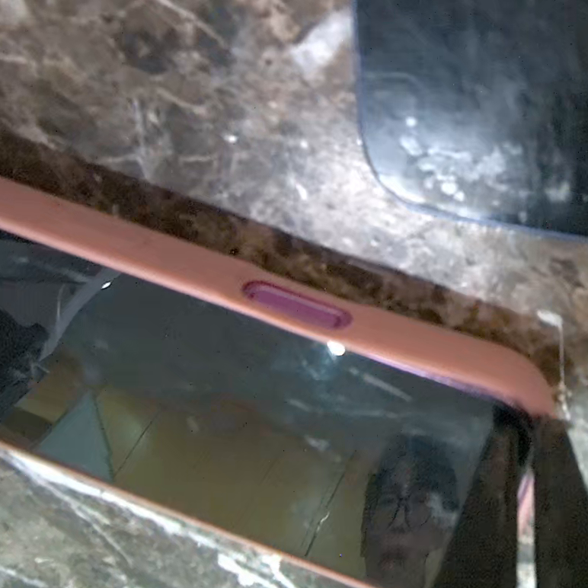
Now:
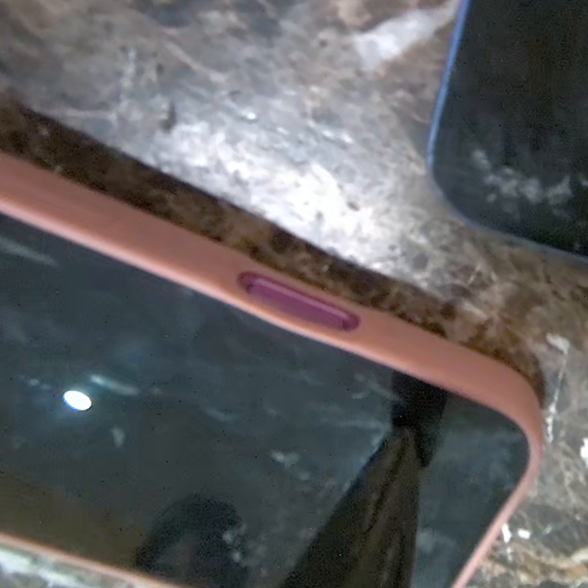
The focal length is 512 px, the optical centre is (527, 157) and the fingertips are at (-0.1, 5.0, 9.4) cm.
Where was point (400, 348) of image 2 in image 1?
[390, 340]
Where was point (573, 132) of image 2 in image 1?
[489, 100]
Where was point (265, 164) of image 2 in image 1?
[254, 179]
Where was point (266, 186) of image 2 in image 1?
[260, 198]
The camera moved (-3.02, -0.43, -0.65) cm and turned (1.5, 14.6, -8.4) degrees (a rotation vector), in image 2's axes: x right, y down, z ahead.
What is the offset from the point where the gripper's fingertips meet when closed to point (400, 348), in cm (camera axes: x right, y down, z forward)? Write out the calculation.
Same point in image 1: (390, 340)
Lens distortion: small
With the camera's turn undone = (390, 340) rotated by (-1.5, -14.6, 8.4) degrees = (203, 343)
Parallax in x = 203 - 400 = -197 px
Pixels from centre = 203 - 527 = -324 px
Depth = (focal length · move right - pixels from centre · move ahead) / parallax = (512 · (-3.02) - (-324) · (-0.65)) / (-197) = (-1546.24 - 210.6) / (-197) = -1756.84 / (-197) = 8.9 cm
Right of the camera ≈ -2.2 cm
Down from the camera ≈ 3.1 cm
Offset = (right, down, depth) - fingertips = (-2.2, 3.1, 8.9) - (-0.1, 5.0, 9.4) = (-2.1, -1.9, -0.5) cm
Between the fingers? no
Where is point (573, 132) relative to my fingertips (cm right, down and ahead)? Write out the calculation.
Same point in image 1: (489, 100)
Lens distortion: small
With the camera's turn undone = (489, 100) rotated by (-1.5, -14.6, 8.4) degrees = (361, 96)
Parallax in x = 361 - 573 = -212 px
Pixels from centre = 361 - 527 = -166 px
Depth = (focal length · move right - pixels from centre · move ahead) / parallax = (512 · (-3.02) - (-166) · (-0.65)) / (-212) = (-1546.24 - 107.9) / (-212) = -1654.14 / (-212) = 7.8 cm
Right of the camera = (x - centre x) · depth / focal length = (573 - 527) · 7.8 / 512 = 0.7 cm
Down from the camera = (y - centre y) · depth / focal length = (132 - 157) · 7.8 / 512 = -0.4 cm
Offset = (right, down, depth) - fingertips = (0.7, -0.4, 7.8) - (-0.1, 5.0, 9.4) = (0.8, -5.4, -1.6) cm
Between the fingers? no
